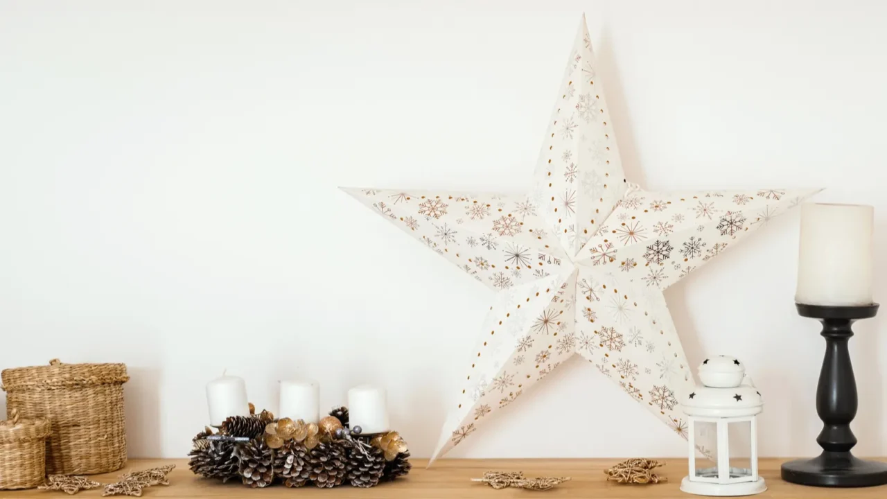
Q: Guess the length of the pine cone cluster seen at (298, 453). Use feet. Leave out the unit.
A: 0.7
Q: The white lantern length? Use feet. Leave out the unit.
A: 0.5
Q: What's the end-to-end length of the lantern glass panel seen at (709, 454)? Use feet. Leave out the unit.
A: 0.2
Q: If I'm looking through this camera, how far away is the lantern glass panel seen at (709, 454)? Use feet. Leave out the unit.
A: 4.5
